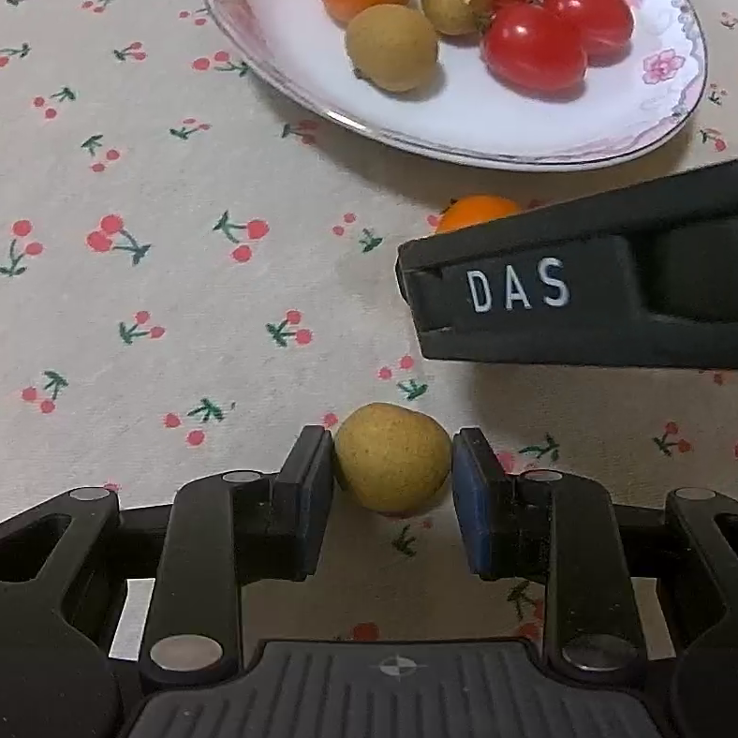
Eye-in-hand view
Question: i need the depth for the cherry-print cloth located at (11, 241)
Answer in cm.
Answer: 18 cm

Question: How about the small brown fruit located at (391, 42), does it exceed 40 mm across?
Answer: No

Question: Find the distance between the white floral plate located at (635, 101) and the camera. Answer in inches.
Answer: 9 in

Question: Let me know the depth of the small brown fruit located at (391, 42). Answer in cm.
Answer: 21 cm

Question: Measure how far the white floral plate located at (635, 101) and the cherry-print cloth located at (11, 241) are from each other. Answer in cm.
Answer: 21 cm

